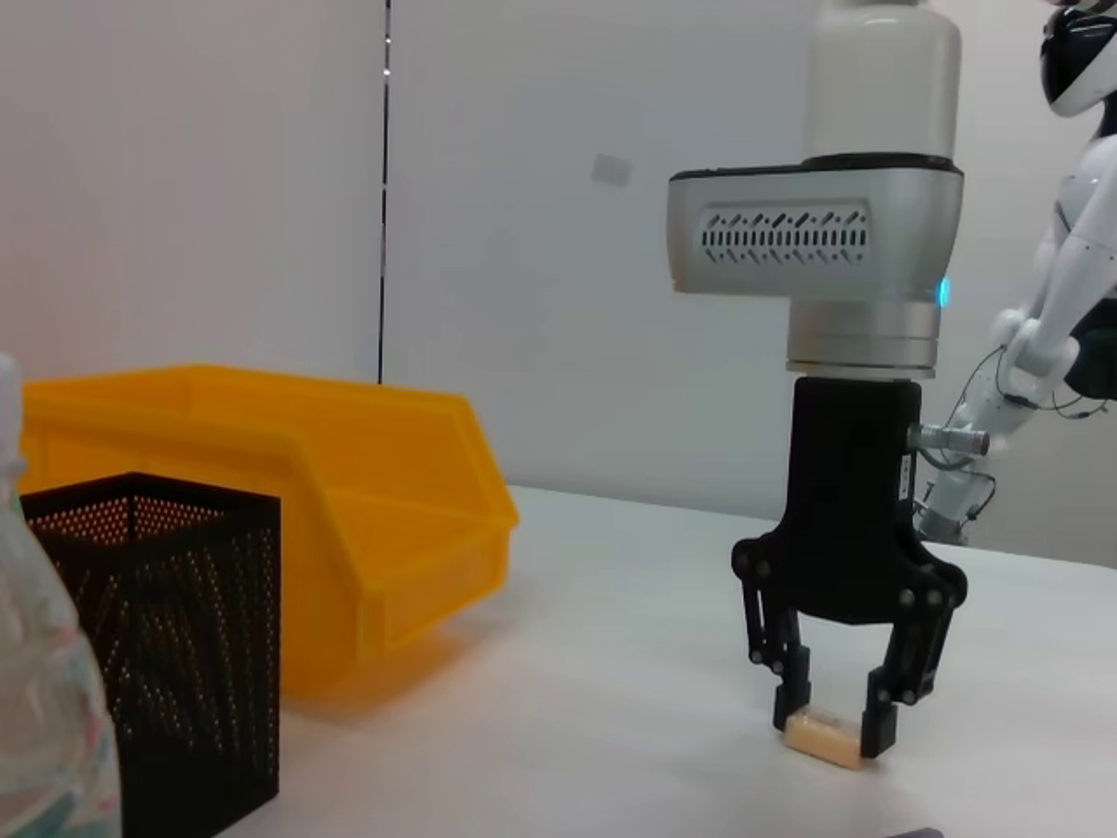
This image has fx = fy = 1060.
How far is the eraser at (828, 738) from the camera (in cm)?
40.3
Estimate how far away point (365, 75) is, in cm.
84.2
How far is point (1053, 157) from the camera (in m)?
2.28
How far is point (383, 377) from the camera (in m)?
0.91
